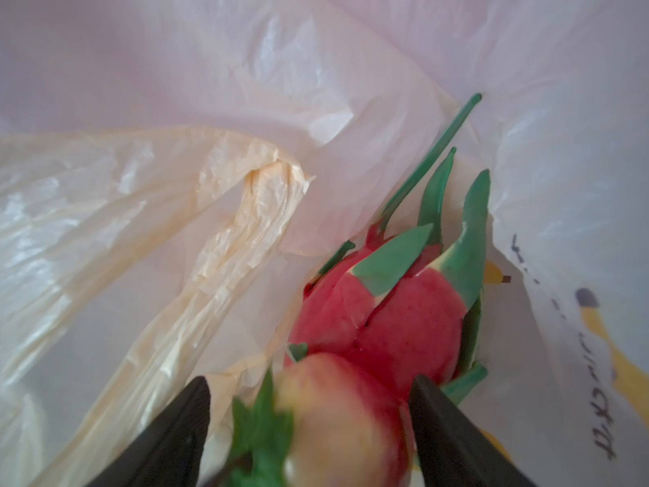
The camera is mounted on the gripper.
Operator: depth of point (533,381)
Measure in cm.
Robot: 16.7 cm
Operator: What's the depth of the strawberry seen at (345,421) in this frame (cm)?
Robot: 9.2 cm
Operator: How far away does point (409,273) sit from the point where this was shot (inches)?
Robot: 5.1 in
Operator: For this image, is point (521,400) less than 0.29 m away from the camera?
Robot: yes
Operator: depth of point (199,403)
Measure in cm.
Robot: 8.6 cm
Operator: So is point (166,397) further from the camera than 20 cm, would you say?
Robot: no
